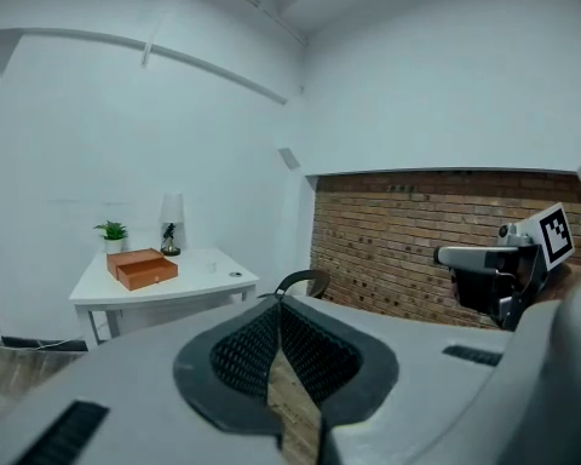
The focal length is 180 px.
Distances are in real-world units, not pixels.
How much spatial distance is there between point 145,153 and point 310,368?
53.69 inches

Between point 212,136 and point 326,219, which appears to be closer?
point 212,136

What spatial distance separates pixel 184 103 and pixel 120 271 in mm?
1160

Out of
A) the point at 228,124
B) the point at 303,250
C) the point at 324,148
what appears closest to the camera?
the point at 228,124

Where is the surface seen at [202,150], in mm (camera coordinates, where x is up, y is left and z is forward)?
(587, 637, 1156)

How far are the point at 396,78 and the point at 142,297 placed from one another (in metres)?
1.97

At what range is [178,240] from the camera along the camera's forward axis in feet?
3.81

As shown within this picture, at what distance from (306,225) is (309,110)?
1.15 m

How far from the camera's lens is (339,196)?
63.90 inches

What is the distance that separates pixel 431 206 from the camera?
1.09 metres

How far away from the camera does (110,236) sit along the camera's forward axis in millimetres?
769

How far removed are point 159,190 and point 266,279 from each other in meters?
1.23

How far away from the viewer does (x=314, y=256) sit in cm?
186.6

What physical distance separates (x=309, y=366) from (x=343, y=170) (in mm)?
1472

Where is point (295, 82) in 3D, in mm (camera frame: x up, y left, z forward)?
(1552, -83, 1544)

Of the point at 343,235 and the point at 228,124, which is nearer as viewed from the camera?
the point at 228,124

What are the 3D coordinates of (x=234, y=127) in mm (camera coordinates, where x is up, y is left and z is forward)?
(839, 448, 1280)

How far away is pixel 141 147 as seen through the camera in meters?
0.87

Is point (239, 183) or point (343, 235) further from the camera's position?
point (343, 235)

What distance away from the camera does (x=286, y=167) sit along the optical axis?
1.72 meters

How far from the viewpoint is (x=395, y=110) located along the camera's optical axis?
40.89 inches

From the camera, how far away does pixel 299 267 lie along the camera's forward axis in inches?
72.71

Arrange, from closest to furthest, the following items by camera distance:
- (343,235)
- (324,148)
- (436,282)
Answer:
(436,282) → (324,148) → (343,235)
